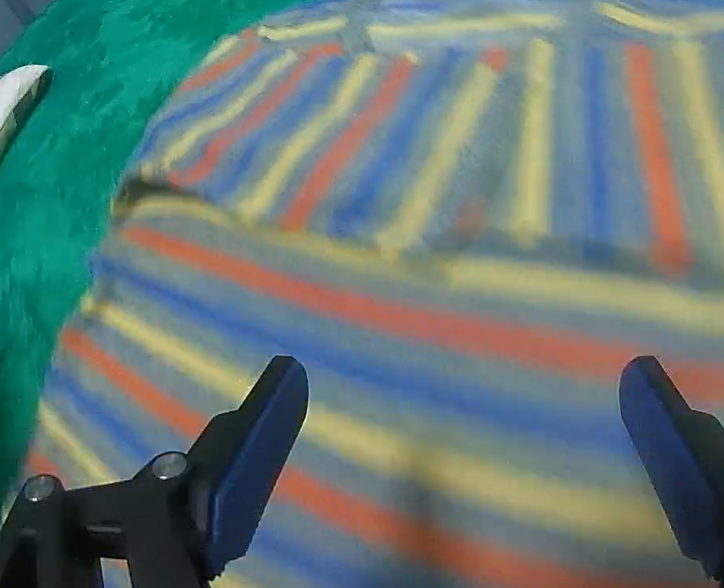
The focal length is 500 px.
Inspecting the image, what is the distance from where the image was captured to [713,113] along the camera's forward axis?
0.165m

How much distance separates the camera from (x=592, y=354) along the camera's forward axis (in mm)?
159

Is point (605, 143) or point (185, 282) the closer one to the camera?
point (605, 143)

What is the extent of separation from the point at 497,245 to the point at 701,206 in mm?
84

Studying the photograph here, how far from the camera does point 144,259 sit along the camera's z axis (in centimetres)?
26.1

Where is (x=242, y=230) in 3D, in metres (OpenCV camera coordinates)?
(-0.061, -0.030, 0.242)

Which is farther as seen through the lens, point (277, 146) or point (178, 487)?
point (277, 146)

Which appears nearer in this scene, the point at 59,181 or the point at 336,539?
the point at 336,539

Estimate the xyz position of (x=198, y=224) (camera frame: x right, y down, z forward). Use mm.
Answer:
(-89, -34, 255)

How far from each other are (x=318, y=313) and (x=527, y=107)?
13.4 centimetres

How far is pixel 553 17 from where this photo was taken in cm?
22.7

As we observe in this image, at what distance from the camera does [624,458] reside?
0.144 m

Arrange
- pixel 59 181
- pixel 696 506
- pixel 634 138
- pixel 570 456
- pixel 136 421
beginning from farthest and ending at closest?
pixel 59 181 > pixel 136 421 > pixel 634 138 > pixel 570 456 > pixel 696 506

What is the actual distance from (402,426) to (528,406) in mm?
46

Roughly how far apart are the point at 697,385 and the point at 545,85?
15.5cm

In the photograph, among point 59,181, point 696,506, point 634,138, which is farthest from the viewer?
point 59,181

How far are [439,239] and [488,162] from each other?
0.043 metres

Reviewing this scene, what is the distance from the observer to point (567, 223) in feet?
0.589

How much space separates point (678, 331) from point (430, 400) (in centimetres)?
9.3

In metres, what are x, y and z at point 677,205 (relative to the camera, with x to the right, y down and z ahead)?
(0.121, -0.032, 0.161)

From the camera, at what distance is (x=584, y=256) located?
0.565 feet

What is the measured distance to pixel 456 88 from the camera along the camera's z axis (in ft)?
0.763

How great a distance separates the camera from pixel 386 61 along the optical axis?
0.856 ft
